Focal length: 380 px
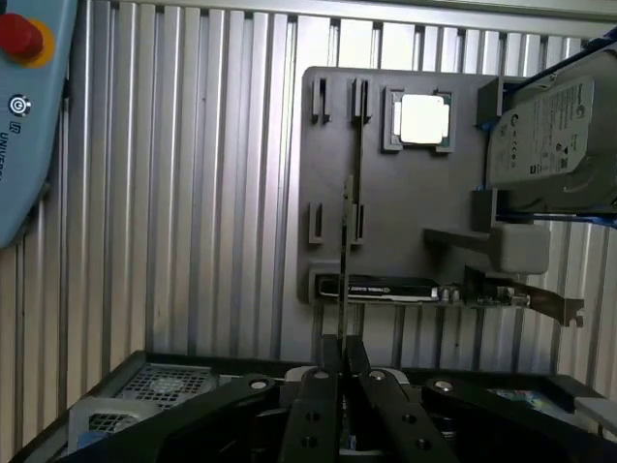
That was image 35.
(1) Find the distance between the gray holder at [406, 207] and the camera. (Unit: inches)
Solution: 13.8 inches
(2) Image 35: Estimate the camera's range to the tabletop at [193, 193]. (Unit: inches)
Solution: 13.8 inches
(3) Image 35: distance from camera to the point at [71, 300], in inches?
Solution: 13.7 inches
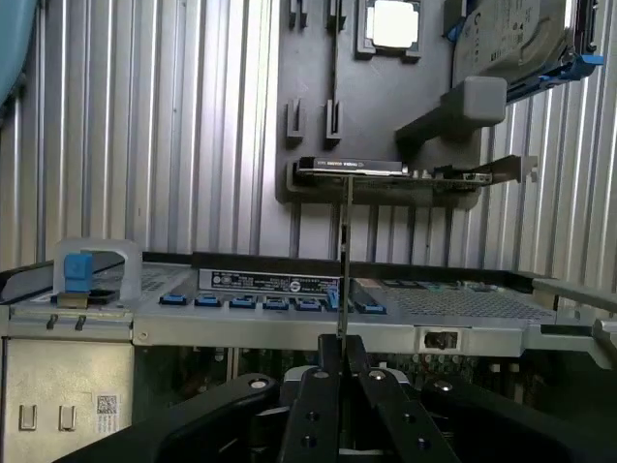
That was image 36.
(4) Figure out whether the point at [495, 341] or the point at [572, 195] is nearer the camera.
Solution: the point at [495, 341]
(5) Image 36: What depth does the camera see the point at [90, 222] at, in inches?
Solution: 14.0 inches
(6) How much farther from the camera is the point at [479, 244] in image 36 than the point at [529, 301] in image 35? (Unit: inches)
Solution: 4.7 inches
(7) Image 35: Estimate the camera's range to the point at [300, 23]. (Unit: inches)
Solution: 13.7 inches
